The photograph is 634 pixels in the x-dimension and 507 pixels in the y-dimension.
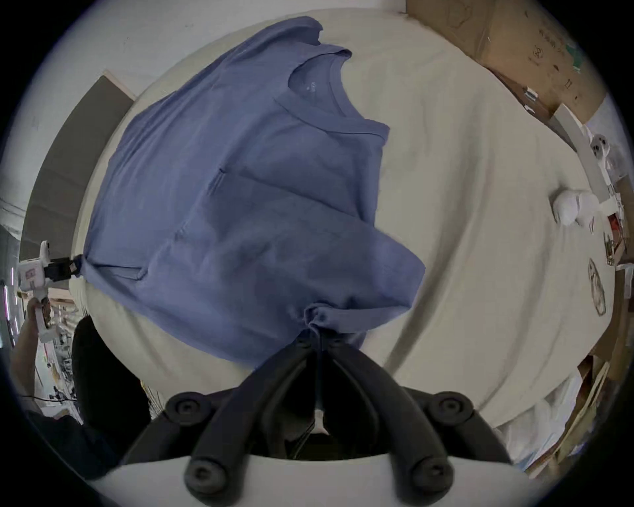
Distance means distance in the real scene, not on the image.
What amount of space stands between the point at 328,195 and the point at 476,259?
119mm

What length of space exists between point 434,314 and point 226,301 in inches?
5.99

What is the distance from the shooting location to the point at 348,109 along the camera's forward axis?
13.8cm

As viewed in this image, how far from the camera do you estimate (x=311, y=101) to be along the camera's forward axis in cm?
14.0

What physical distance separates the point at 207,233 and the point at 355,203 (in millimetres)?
119

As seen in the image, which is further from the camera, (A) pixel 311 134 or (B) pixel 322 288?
(A) pixel 311 134

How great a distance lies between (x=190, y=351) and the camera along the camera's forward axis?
142 millimetres

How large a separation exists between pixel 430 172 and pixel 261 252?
0.141m

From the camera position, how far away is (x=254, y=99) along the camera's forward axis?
143 mm

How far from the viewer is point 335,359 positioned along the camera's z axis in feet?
0.245

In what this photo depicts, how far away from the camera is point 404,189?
11.9cm

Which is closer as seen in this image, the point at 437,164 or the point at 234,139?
the point at 437,164

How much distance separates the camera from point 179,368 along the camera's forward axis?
5.56 inches

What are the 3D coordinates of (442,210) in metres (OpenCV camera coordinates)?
(0.090, -0.031, 0.112)

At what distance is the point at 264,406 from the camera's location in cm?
4.6

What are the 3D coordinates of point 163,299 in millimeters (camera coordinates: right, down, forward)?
(-153, 46, 143)

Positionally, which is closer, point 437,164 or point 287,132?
point 437,164

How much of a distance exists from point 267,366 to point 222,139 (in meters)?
0.188

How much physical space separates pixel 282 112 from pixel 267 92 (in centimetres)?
3.9

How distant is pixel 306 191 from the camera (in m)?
0.132

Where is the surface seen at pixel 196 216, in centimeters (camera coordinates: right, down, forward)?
(-10.6, -3.3, 14.1)
